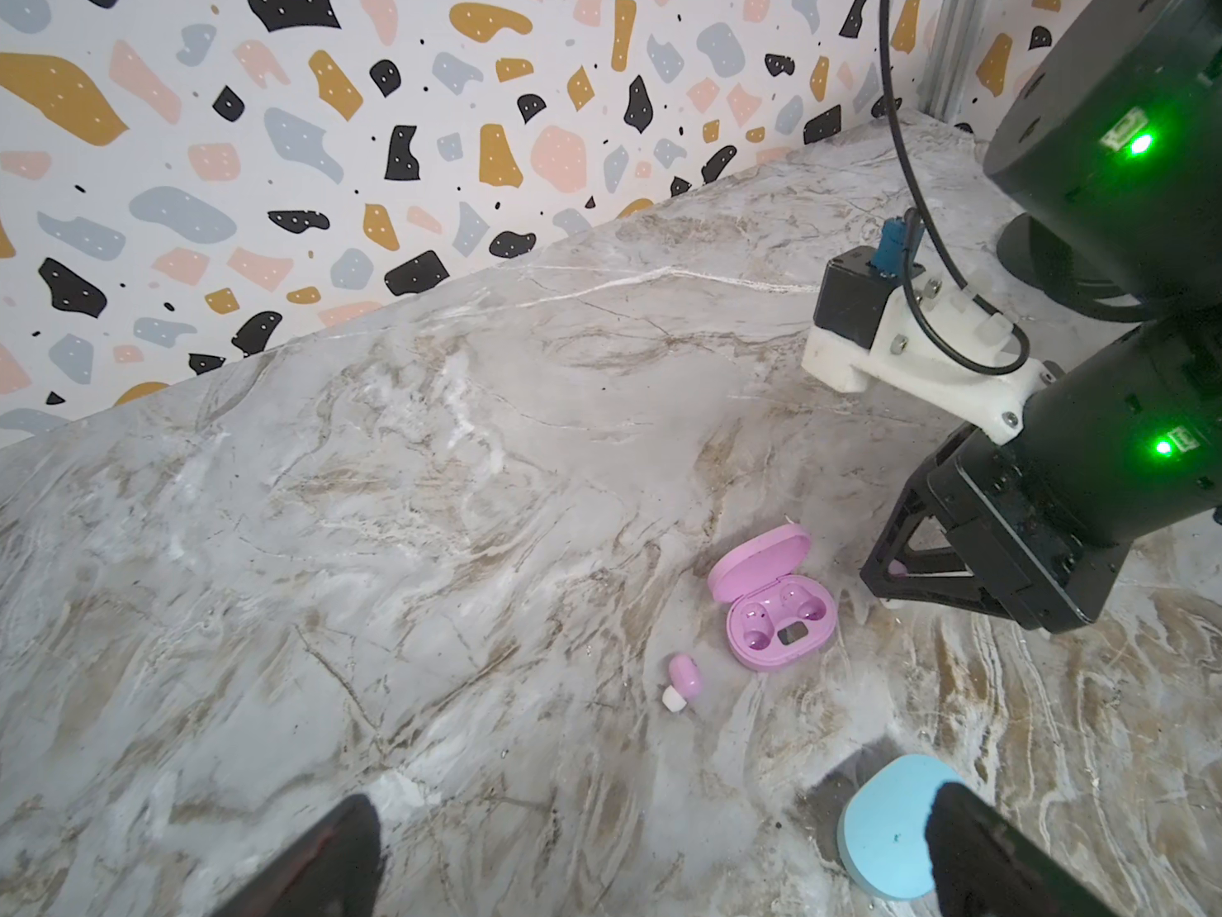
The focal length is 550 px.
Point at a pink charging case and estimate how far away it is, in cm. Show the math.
Position in the image: (785, 612)
Edges: (728, 616), (817, 583)
Size in the image = √((817 − 728)² + (616 − 583)²) = 95 px
Physical size ≈ 5.1 cm
Distance from the camera = focal length × physical size / size in the image = 550 × 5.1 / 95 = 29.5 cm
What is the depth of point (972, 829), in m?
0.081
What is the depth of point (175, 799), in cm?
27.9
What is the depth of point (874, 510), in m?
0.346
